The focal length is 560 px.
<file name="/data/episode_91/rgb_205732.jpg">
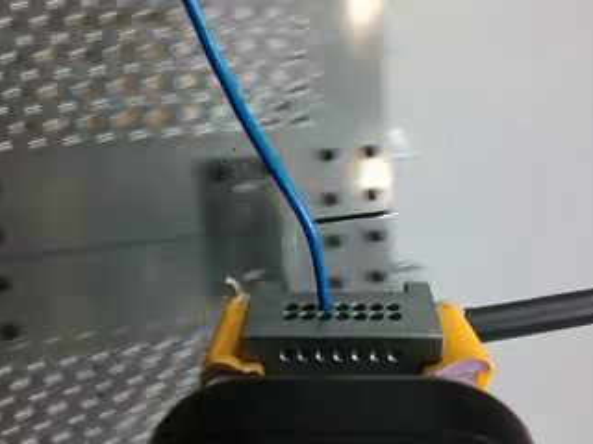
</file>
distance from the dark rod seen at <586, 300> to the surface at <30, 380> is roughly 42.9 centimetres
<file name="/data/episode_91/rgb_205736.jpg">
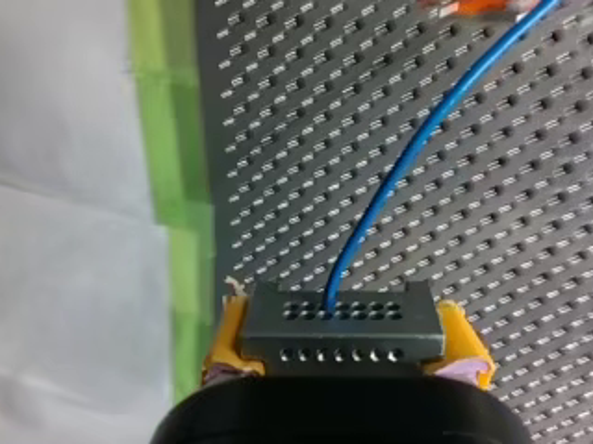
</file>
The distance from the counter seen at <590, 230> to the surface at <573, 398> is 14.1 centimetres.
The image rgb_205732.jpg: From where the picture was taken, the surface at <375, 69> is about 38.3 centimetres away.
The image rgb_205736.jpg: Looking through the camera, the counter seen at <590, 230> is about 36.3 centimetres away.
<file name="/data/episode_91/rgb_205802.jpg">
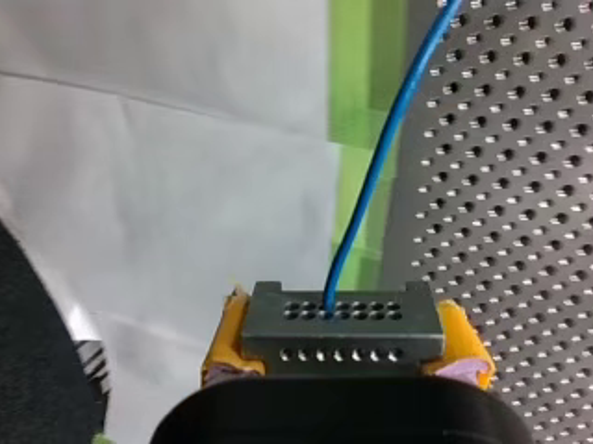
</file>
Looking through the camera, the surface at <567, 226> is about 36.1 centimetres away.
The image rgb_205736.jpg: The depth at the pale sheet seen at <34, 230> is 52.5 centimetres.
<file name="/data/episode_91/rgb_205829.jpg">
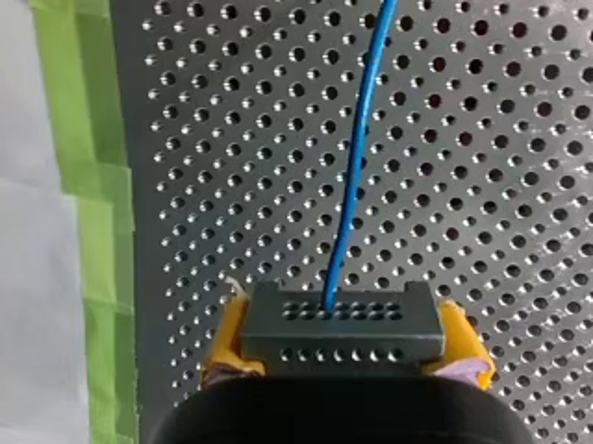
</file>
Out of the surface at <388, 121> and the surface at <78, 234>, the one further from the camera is the surface at <78, 234>.
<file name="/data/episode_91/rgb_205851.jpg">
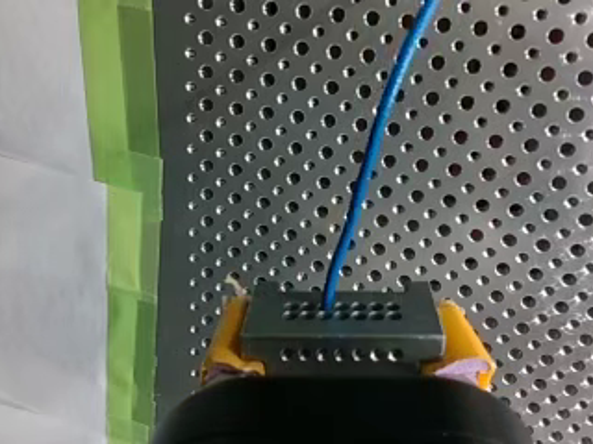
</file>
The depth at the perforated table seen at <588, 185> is 32.0 centimetres.
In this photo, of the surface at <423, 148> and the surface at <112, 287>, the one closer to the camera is the surface at <423, 148>.
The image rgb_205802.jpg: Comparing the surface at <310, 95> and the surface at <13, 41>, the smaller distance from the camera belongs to the surface at <310, 95>.
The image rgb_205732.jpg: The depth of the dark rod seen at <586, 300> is 46.1 centimetres.
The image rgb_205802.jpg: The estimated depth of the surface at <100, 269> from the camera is 57.7 centimetres.
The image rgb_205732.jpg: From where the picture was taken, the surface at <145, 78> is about 36.3 centimetres away.
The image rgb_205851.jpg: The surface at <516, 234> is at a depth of 33.8 centimetres.
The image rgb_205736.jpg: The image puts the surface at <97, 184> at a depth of 47.4 centimetres.
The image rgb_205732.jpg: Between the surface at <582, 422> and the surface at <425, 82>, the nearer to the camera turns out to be the surface at <425, 82>.
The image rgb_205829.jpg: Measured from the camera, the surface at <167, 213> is 38.8 centimetres away.
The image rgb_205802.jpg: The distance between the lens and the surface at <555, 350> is 40.1 centimetres.
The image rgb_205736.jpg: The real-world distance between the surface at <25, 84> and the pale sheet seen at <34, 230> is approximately 13.6 centimetres.
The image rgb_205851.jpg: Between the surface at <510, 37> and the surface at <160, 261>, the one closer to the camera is the surface at <510, 37>.
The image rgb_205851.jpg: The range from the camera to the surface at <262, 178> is 37.2 centimetres.
